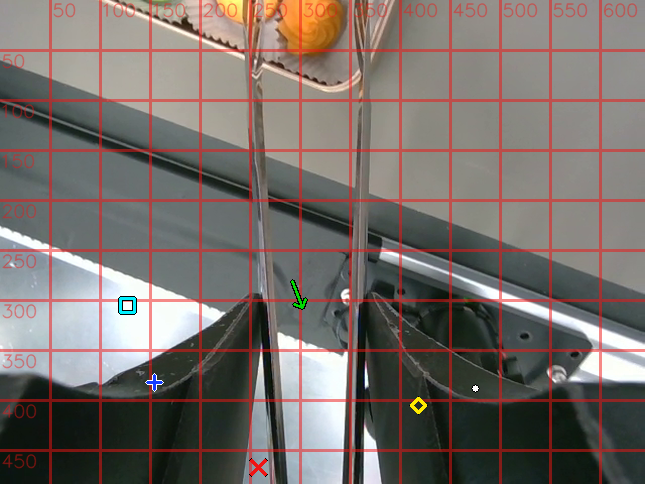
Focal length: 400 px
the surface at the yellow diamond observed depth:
2.6 inches
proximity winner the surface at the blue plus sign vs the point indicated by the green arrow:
the surface at the blue plus sign
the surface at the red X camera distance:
17.5 inches
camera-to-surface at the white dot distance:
2.5 inches
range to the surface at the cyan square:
15.4 inches
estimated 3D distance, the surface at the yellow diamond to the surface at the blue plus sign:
1.8 inches
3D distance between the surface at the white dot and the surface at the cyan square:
15.5 inches
